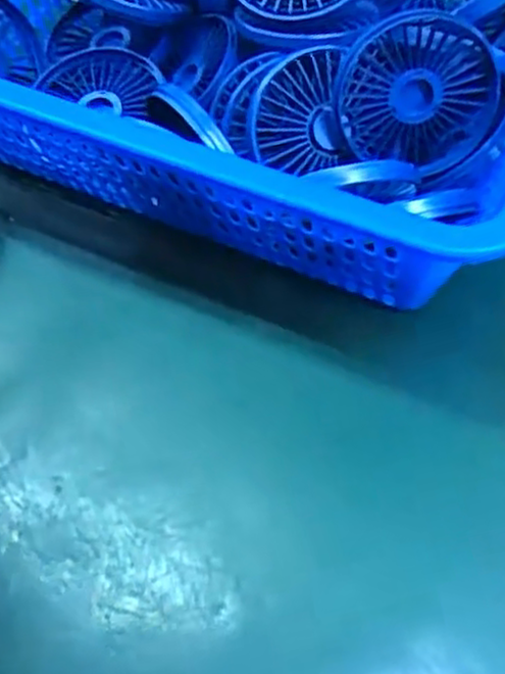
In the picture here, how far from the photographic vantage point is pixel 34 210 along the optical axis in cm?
45.4

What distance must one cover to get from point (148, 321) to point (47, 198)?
0.109 meters

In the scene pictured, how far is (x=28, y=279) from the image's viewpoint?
1.413ft

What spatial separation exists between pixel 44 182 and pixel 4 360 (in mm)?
120

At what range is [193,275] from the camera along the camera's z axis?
43.3cm

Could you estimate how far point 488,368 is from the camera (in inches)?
15.50

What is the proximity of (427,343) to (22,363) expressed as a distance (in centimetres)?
21.7

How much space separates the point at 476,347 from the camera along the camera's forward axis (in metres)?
0.398

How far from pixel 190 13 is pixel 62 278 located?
19.4cm

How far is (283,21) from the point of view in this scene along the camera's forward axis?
0.401 m

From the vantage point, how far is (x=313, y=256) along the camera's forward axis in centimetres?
40.0

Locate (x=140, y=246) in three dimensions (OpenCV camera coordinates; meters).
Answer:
(-0.066, -0.055, 0.439)

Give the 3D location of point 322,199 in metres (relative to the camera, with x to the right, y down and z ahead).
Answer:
(0.030, -0.059, 0.308)

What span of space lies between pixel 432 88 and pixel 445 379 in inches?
6.09

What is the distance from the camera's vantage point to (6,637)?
0.345 metres

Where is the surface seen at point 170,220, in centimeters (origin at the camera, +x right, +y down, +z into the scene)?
(-4.7, -7.0, 42.9)

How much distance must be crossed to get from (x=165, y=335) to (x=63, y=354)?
0.180 ft

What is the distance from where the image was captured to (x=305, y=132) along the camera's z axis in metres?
0.394
